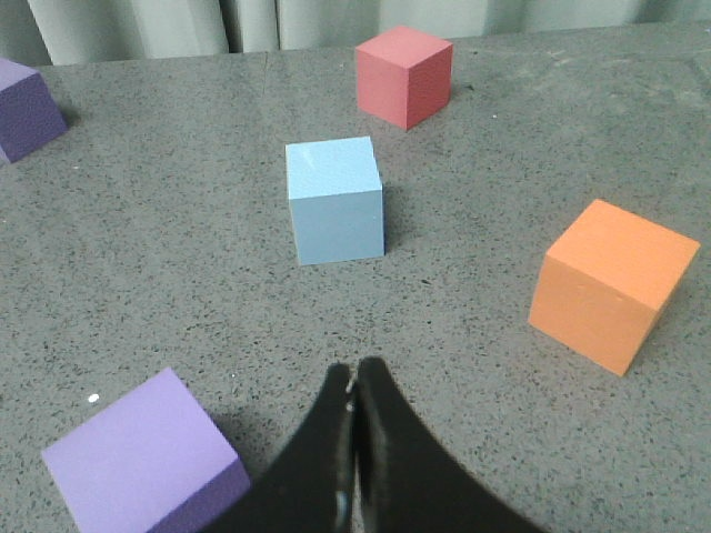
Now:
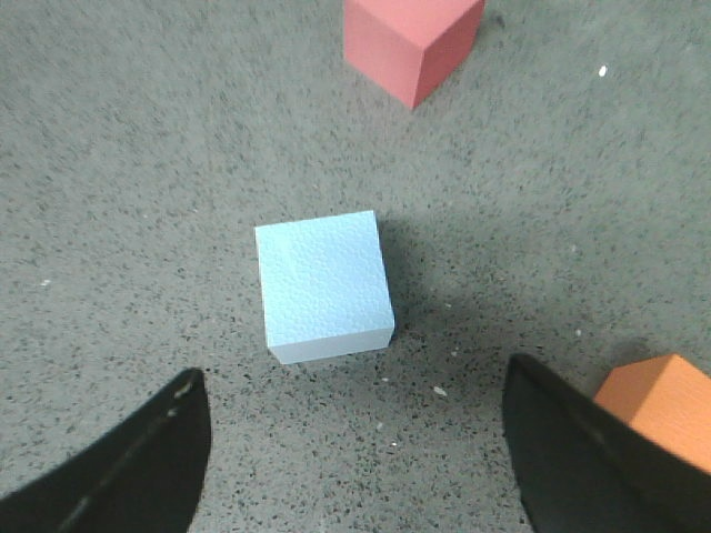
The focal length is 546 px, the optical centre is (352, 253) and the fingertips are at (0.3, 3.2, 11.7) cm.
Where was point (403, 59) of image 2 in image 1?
[395, 85]
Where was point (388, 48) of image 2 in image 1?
[385, 80]
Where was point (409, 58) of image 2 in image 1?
[399, 81]
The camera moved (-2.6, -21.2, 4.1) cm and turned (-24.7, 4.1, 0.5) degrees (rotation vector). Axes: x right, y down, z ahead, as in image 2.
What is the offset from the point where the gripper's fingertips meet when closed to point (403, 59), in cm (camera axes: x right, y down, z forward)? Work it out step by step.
Same point in image 1: (395, 85)
Lens distortion: small
Without the rotation = (395, 85) rotated by (24.7, -4.1, -0.5) degrees = (359, -234)
Disparity in y = -234 - 59 = -293 px
Pixels from centre = -234 - 253 = -487 px
Depth = (focal length * move down - pixels from centre * move ahead) / disparity = (546 * (-21.2) - (-487) * 4.1) / (-293) = (-11575.2 - (-1996.7)) / (-293) = -9578.5 / (-293) = 32.7 cm
Right of the camera = (x - centre x) * depth / focal length = (403 - 352) * 32.7 / 546 = 3.1 cm
Down from the camera = (y - centre y) * depth / focal length = (59 - 253) * 32.7 / 546 = -11.6 cm
Offset = (right, down, depth) - fingertips = (3.1, -11.6, 32.7) - (0.3, 3.2, 11.7) = (2.8, -14.8, 21.0) cm
Between the fingers? no
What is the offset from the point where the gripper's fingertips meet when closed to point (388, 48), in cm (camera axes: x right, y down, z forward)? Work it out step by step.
Same point in image 1: (385, 80)
Lens distortion: small
Without the rotation = (385, 80) rotated by (24.7, -4.1, -0.5) degrees = (346, -243)
Disparity in y = -243 - 48 = -291 px
Pixels from centre = -243 - 253 = -496 px
Depth = (focal length * move down - pixels from centre * move ahead) / disparity = (546 * (-21.2) - (-496) * 4.1) / (-291) = (-11575.2 - (-2033.6)) / (-291) = -9541.6 / (-291) = 32.8 cm
Right of the camera = (x - centre x) * depth / focal length = (388 - 352) * 32.8 / 546 = 2.2 cm
Down from the camera = (y - centre y) * depth / focal length = (48 - 253) * 32.8 / 546 = -12.3 cm
Offset = (right, down, depth) - fingertips = (2.2, -12.3, 32.8) - (0.3, 3.2, 11.7) = (1.9, -15.5, 21.1) cm
Between the fingers? no
